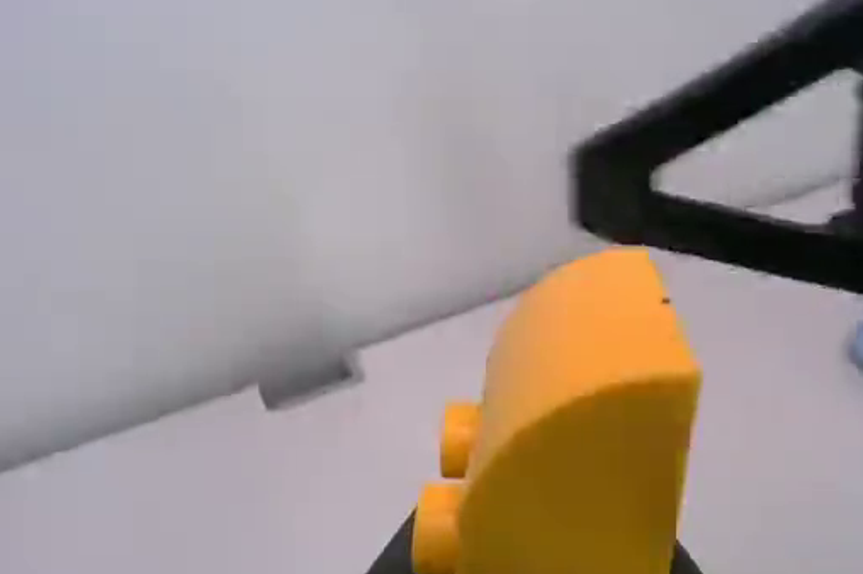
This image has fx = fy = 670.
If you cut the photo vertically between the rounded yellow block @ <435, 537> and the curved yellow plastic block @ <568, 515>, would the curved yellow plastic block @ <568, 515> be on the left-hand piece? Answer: No.
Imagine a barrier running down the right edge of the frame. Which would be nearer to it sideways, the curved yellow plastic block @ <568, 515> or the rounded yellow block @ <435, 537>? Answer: The curved yellow plastic block.
